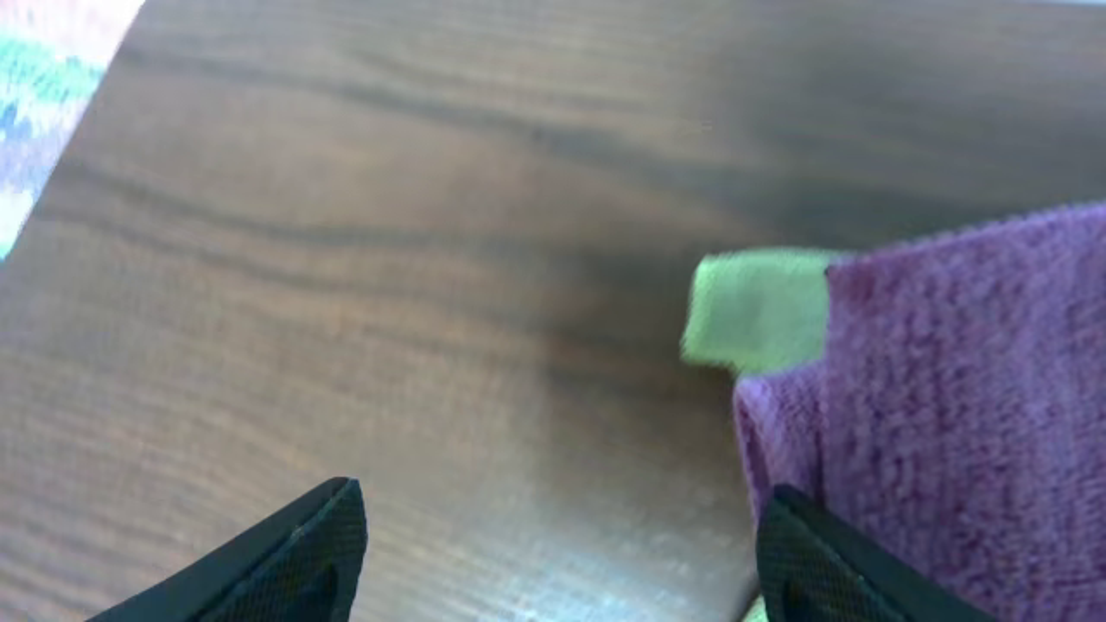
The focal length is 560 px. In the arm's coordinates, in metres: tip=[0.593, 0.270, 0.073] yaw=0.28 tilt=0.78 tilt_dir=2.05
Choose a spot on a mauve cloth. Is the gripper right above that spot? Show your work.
Mauve cloth: at (935, 431)
Spot straight below the gripper: (602, 501)
Gap right in the picture ≈ 0.062 m
Gap up in the picture ≈ 0.012 m
Picture right, in the arm's axes = (cos(yaw), sin(yaw)) = (cos(0.28), sin(0.28)) = (0.961, 0.276)
Picture up, in the arm's axes = (-sin(yaw), cos(yaw)) = (-0.276, 0.961)
Move = gap right · picture right + gap up · picture up = 0.062 · (0.961, 0.276) + 0.012 · (-0.276, 0.961) = (0.056, 0.029) m
Target = tip + move = (0.593, 0.270) + (0.056, 0.029) = (0.649, 0.299) m
Length of the move = √(0.056² + 0.029²) = 0.063 m
Lined up (within 0.02 m)? 0.063 ≥ 0.02, so no
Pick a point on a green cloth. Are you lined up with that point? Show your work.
Green cloth: at (754, 334)
Spot straight below the gripper: (602, 501)
Gap right in the picture ≈ 0.045 m
Gap up in the picture ≈ 0.044 m
Picture right, in the arm's axes = (cos(yaw), sin(yaw)) = (cos(0.28), sin(0.28)) = (0.961, 0.276)
Picture up, in the arm's axes = (-sin(yaw), cos(yaw)) = (-0.276, 0.961)
Move = gap right · picture right + gap up · picture up = 0.045 · (0.961, 0.276) + 0.044 · (-0.276, 0.961) = (0.031, 0.055) m
Target = tip + move = (0.593, 0.270) + (0.031, 0.055) = (0.624, 0.325) m
Length of the move = √(0.031² + 0.055²) = 0.063 m
Lined up (within 0.02 m)? 0.063 ≥ 0.02, so no
